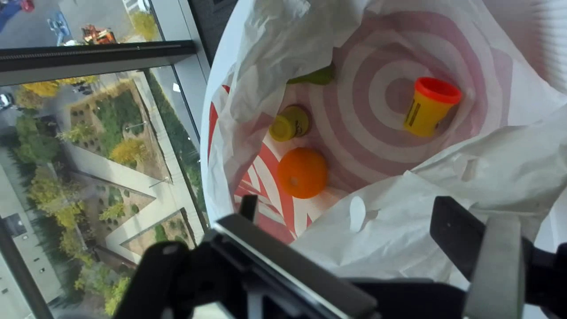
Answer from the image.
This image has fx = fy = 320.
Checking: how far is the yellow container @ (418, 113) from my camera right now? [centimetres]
Somewhere near 38.5 cm.
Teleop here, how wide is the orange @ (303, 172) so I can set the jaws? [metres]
roughly 0.077 m
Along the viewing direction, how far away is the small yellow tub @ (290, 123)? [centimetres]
The camera is 45.5 cm from the small yellow tub @ (290, 123).
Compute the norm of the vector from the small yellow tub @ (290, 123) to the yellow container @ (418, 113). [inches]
Around 6.5 in.
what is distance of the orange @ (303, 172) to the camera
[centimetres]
Depth: 47.0 cm.
